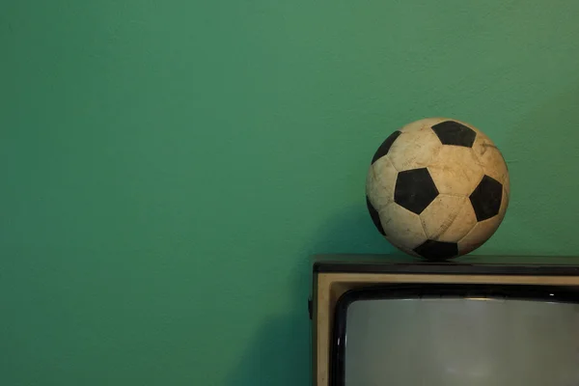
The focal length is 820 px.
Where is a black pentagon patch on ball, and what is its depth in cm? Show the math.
Pixel: (415, 189)
Edges: (408, 209), (421, 168)
Size in the image = √((421 - 408)² + (209 - 168)²) = 43 px
Actual size ≈ 6.6 cm
Depth = focal length · actual size / size in the image = 820 · 6.6 / 43 = 125.9 cm
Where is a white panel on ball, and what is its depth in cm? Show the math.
Pixel: (414, 150)
Edges: (390, 160), (437, 138)
Size in the image = √((437 - 390)² + (160 - 138)²) = 52 px
Actual size ≈ 8.0 cm
Depth = focal length · actual size / size in the image = 820 · 8.0 / 52 = 126.2 cm
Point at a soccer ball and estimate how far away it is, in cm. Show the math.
Pixel: (437, 188)
Edges: (368, 205), (508, 172)
Size in the image = √((508 - 368)² + (205 - 172)²) = 144 px
Actual size ≈ 21.9 cm
Depth = focal length · actual size / size in the image = 820 · 21.9 / 144 = 124.7 cm
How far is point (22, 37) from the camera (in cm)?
163.2
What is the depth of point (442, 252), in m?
1.26
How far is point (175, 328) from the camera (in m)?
1.60
